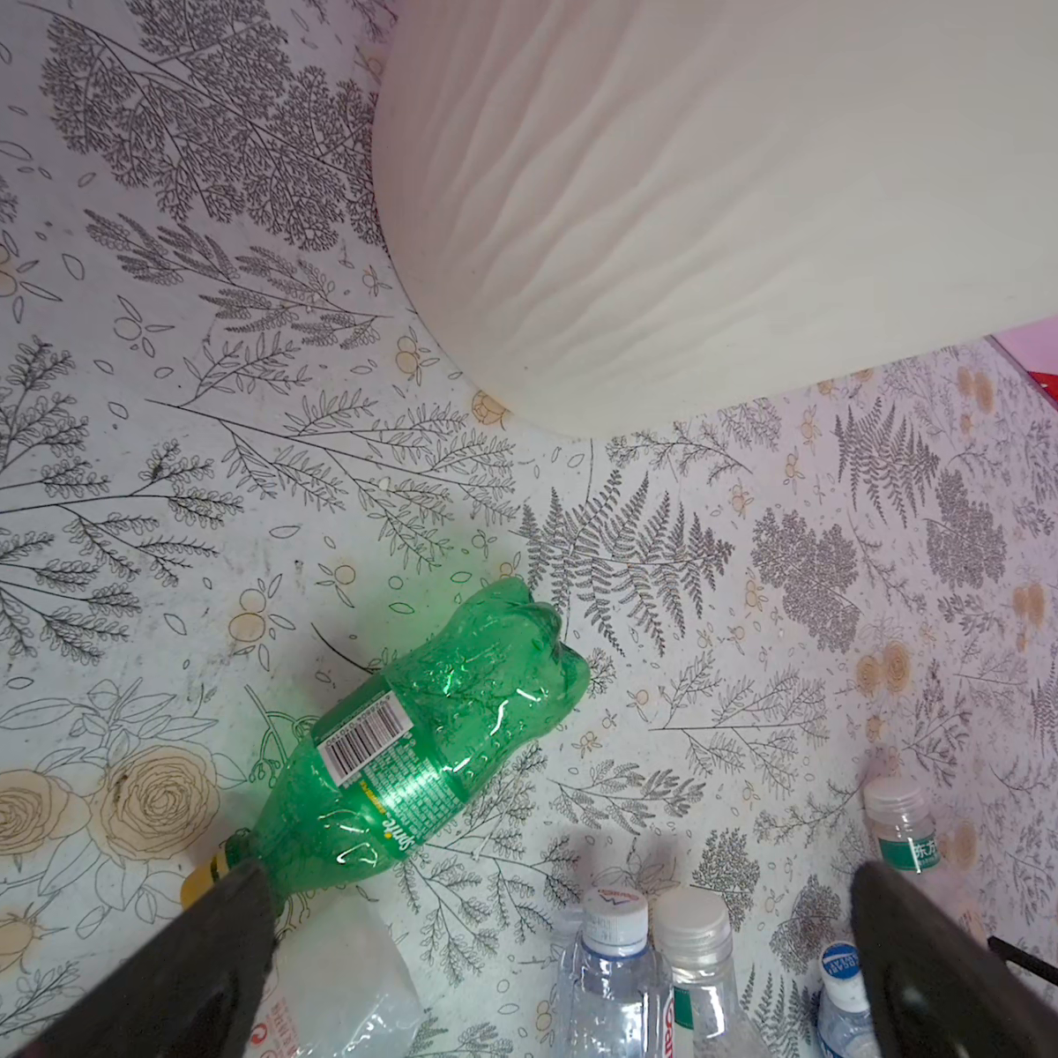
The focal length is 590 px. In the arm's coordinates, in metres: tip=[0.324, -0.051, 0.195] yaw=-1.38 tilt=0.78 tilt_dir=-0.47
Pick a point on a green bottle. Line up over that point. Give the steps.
Green bottle: pixel (422, 741)
Going straight down, the gripper lands at: (359, 755)
Offset right in the image ~ 0.020 m
Offset up in the image ~ 0.004 m
Image right, in the arm's axes = (cos(yaw), sin(yaw)) = (cos(-1.38), sin(-1.38)) = (0.190, -0.982)
Image up, in the arm's axes = (-sin(yaw), cos(yaw)) = (0.982, 0.190)
Move = offset right * image right + offset up * image up = 0.020 * (0.190, -0.982) + 0.004 * (0.982, 0.190) = (0.008, -0.019) m
Target = tip + move = (0.324, -0.051) + (0.008, -0.019) = (0.332, -0.070) m
Distance to move = sqrt(0.008**2 + (-0.019)**2) = 0.021 m
Lined up before the move (within 0.02 m)? 0.021 >= 0.02, so no
